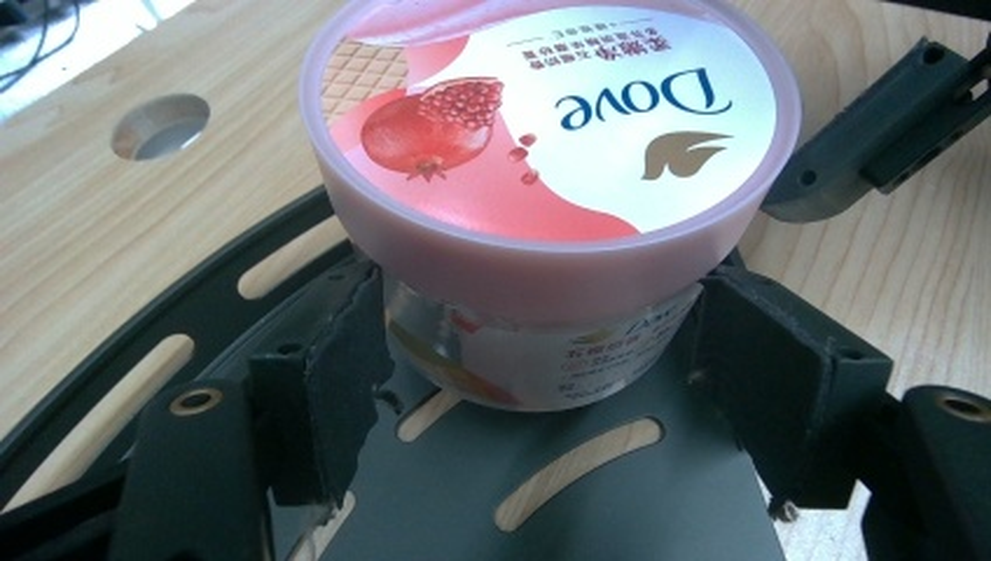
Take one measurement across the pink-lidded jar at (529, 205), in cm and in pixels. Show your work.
Physical size ~ 6.6 cm
Endpoints: (335, 205), (758, 205)
Size in pixels = 758 - 335 = 423 px
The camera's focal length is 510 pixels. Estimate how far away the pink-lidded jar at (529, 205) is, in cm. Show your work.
Depth = focal length * physical size / size in pixels = 510 * 6.6 / 423 = 8.0 cm
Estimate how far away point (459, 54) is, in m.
0.09
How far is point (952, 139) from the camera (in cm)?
9.9
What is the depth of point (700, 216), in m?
0.07
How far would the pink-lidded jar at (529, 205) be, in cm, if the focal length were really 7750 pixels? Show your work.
Depth = focal length * physical size / size in pixels = 7750 * 6.6 / 423 = 120.9 cm
